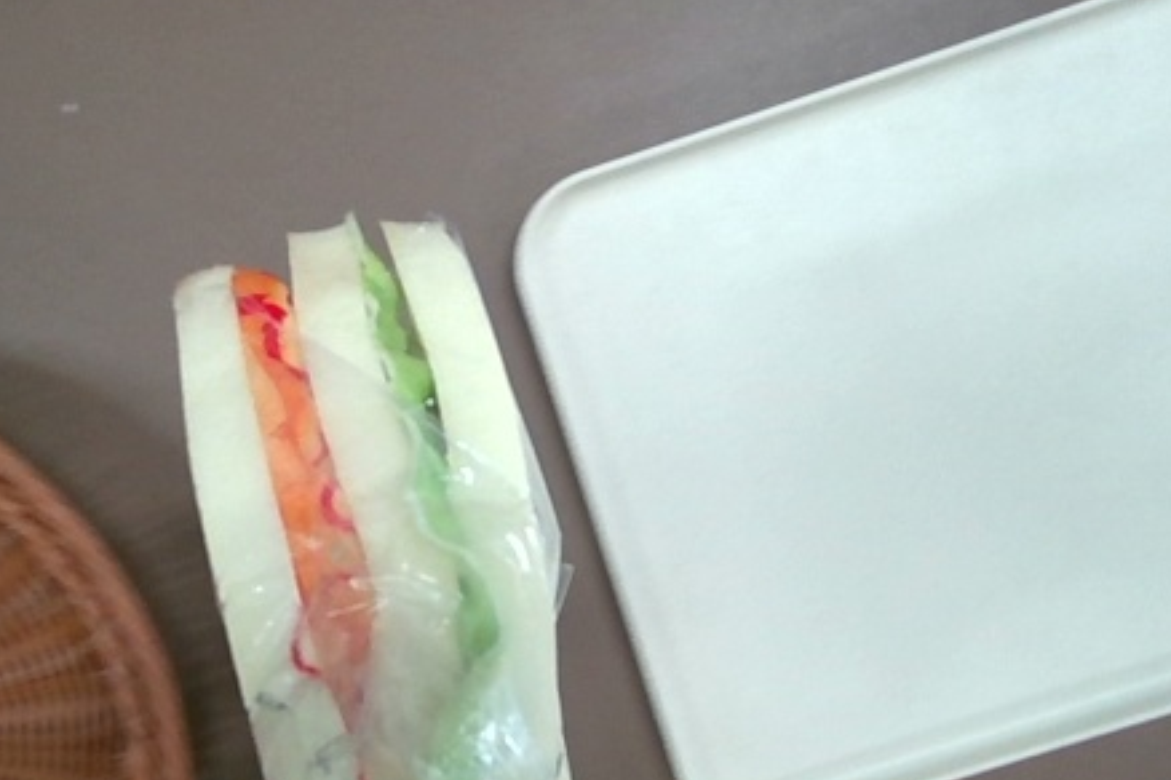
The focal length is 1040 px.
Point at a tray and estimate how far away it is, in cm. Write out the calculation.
Pixel: (985, 399)
Endpoints: (922, 57), (1139, 722)
Size in pixels = √((1139 - 922)² + (722 - 57)²) = 700 px
True size ≈ 27.1 cm
Distance from the camera = focal length · true size / size in pixels = 1040 · 27.1 / 700 = 40.3 cm
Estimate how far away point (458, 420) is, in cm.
14.1
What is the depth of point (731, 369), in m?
0.390
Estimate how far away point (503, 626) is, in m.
0.129
